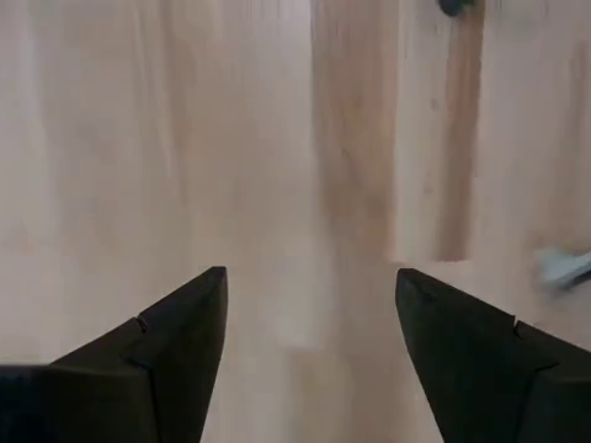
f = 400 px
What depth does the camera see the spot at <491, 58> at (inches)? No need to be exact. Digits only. 8
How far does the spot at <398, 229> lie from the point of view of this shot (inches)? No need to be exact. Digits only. 9
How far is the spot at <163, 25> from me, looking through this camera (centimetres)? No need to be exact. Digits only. 19
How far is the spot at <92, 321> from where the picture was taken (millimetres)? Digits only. 211
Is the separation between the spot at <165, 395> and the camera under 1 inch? no
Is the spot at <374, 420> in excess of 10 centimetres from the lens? yes
